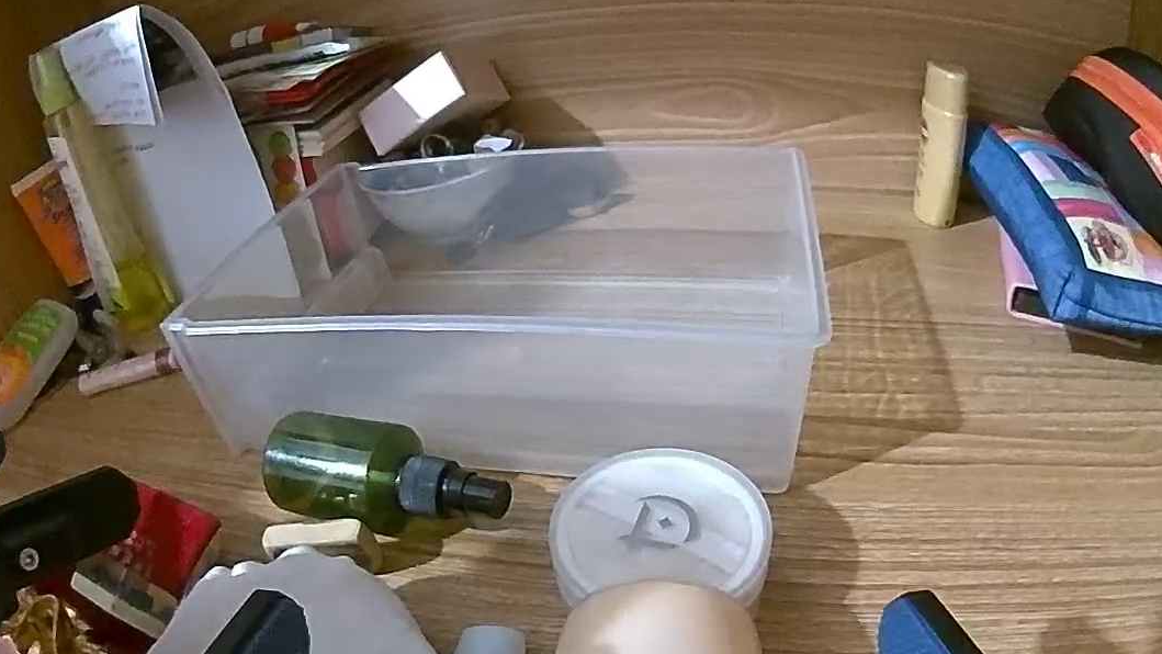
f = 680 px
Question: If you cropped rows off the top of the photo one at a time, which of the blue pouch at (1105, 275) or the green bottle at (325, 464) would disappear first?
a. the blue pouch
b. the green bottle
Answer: a.

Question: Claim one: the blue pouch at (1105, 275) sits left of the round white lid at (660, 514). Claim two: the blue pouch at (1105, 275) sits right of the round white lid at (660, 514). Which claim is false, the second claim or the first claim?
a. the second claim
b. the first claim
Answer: b.

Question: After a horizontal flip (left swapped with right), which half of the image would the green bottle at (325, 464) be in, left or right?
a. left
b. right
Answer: b.

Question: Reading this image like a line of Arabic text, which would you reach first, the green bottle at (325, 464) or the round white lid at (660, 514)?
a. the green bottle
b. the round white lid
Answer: b.

